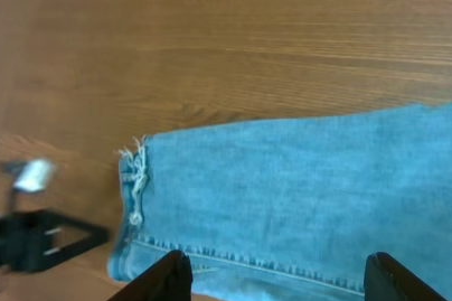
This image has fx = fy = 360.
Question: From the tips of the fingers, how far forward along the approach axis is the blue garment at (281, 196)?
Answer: 11.9 inches

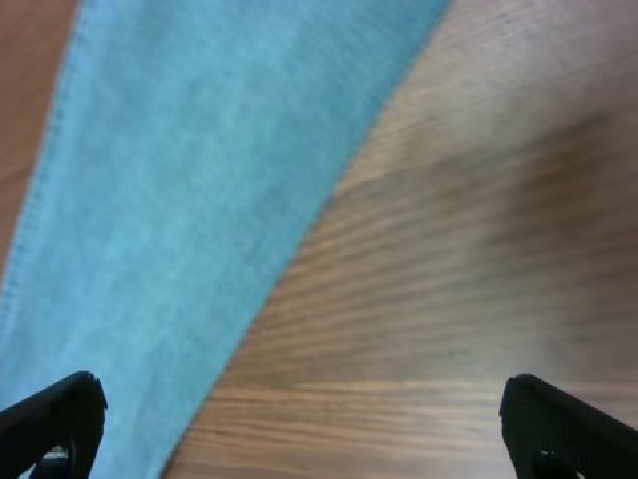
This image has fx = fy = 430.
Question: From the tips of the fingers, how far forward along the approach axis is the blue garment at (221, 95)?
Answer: 7.7 inches

